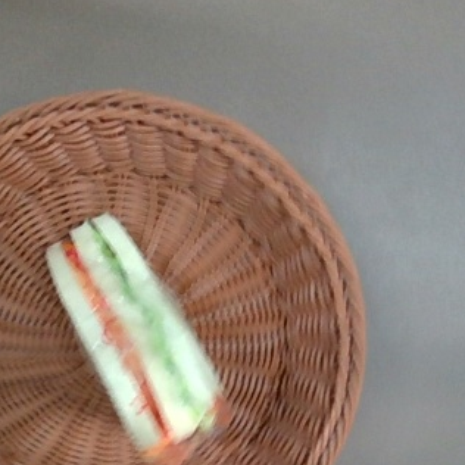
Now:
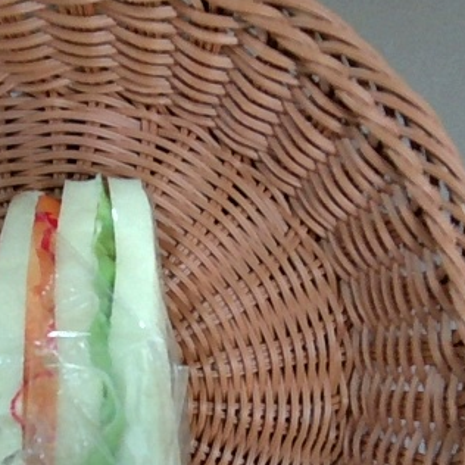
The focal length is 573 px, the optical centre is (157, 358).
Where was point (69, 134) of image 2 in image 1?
[60, 205]
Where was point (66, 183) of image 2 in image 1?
[70, 232]
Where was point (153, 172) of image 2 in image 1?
[112, 206]
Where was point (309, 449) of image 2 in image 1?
[265, 321]
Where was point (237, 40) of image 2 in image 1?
[124, 127]
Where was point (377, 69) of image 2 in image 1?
[197, 114]
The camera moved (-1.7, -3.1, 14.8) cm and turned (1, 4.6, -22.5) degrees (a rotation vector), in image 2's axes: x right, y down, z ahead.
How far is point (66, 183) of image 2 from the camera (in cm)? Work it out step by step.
In image 1: (70, 232)
Lens distortion: small
Without the rotation = (70, 232) rotated by (-1, -4.6, 22.5) degrees = (78, 208)
Parallax in y = 208 − 183 = 25 px
Pixels from centre = 208 − 358 = -150 px
Depth = (focal length × move down − pixels from centre × move ahead) / parallax = (573 × (-3.1) − (-150) × 14.8) / 25 = (-1776.3 − (-2220)) / 25 = 443.7 / 25 = 17.7 cm
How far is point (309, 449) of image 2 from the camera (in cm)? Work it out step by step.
In image 1: (265, 321)
Lens distortion: small
Without the rotation = (265, 321) rotated by (-1, -4.6, 22.5) degrees = (223, 366)
Parallax in x = 223 − 309 = -86 px
Pixels from centre = 223 − 157 = 66 px
Depth = (focal length × move right − pixels from centre × move ahead) / parallax = (573 × (-1.7) − 66 × 14.8) / (-86) = (-974.1 − 976.8) / (-86) = -1950.9 / (-86) = 22.7 cm
